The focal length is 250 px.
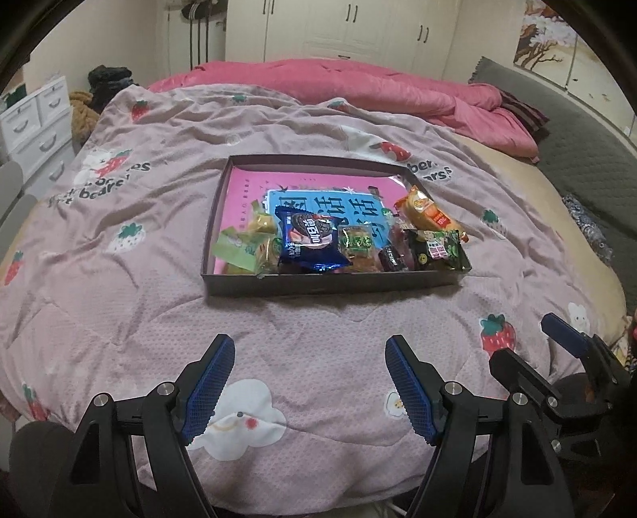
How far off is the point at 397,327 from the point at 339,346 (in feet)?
0.211

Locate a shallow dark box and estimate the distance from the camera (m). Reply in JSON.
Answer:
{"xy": [329, 284], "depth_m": 0.234}

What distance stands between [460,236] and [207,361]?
29.9cm

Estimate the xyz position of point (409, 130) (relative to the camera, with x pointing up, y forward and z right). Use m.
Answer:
(0.333, 0.549, 0.236)

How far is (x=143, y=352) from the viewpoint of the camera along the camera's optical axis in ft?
0.561

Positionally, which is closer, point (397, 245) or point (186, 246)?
point (186, 246)

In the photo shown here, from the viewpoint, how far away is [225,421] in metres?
0.155

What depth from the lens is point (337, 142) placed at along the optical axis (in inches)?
18.37

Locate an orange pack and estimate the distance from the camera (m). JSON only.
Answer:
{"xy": [428, 210], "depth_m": 0.288}

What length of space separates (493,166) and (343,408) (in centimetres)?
67.7

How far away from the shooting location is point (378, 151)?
1.506ft

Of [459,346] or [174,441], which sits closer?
[174,441]

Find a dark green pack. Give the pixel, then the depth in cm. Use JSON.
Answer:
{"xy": [437, 248], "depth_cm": 24.9}

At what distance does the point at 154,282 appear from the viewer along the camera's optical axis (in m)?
0.211

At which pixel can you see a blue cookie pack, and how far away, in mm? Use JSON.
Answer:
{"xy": [311, 240], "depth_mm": 219}

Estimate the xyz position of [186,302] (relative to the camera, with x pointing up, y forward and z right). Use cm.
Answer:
(-4.0, 21.0, -12.6)

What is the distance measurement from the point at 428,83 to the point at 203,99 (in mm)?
1270

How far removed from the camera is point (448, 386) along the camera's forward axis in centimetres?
7.1

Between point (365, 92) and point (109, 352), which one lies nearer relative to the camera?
point (109, 352)

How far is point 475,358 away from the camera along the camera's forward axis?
0.697ft

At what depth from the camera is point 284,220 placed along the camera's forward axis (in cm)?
23.2

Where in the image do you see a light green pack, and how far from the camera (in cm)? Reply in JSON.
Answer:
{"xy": [233, 248], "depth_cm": 22.6}

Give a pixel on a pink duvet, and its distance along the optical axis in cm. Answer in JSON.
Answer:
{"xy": [357, 86], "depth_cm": 66.8}
